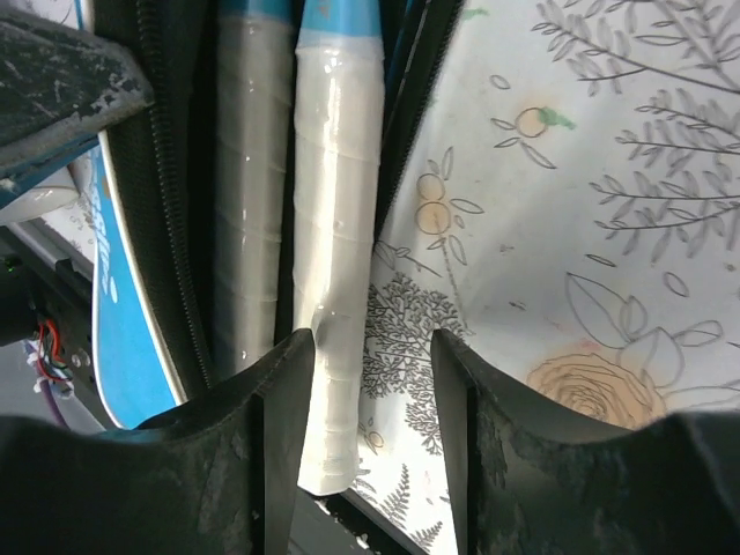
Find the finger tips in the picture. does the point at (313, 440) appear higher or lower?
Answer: Lower
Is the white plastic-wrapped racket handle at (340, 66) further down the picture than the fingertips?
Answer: No
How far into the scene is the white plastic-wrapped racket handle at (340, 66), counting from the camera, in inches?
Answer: Approximately 4.8 inches
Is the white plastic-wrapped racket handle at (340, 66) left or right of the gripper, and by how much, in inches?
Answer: Left by 0.3 inches
